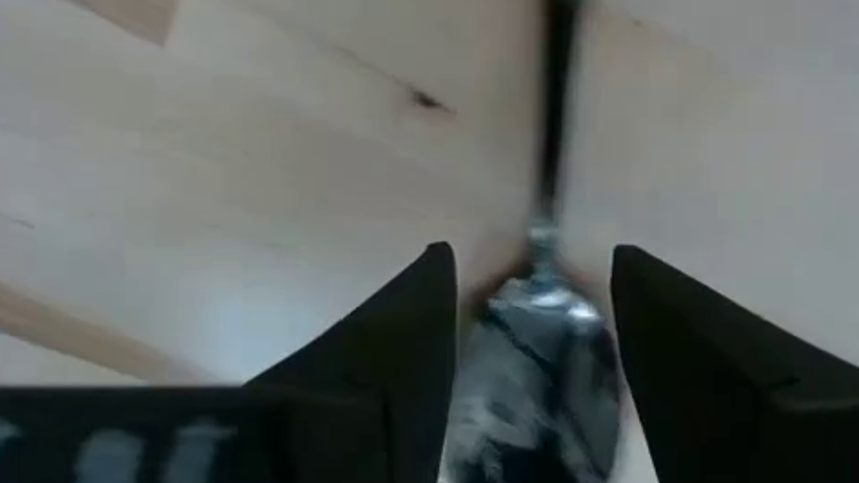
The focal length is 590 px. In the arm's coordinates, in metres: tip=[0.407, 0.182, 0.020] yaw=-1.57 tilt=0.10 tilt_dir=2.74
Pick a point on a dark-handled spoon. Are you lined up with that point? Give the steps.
Dark-handled spoon: at (554, 115)
Where the gripper would land: (534, 215)
Error right in the picture ≈ 0.003 m
Error up in the picture ≈ 0.023 m
Picture right, in the arm's axes = (cos(yaw), sin(yaw)) = (cos(-1.57), sin(-1.57)) = (0.001, -1.000)
Picture up, in the arm's axes = (-sin(yaw), cos(yaw)) = (1.000, 0.001)
Move = error right × picture right + error up × picture up = 0.003 × (0.001, -1.000) + 0.023 × (1.000, 0.001) = (0.023, -0.003) m
Goal = tip + move = (0.407, 0.182) + (0.023, -0.003) = (0.430, 0.179) m
Distance to move = √(0.023² + (-0.003)²) = 0.023 m
Lined up (within 0.02 m)? 0.023 ≥ 0.02, so no
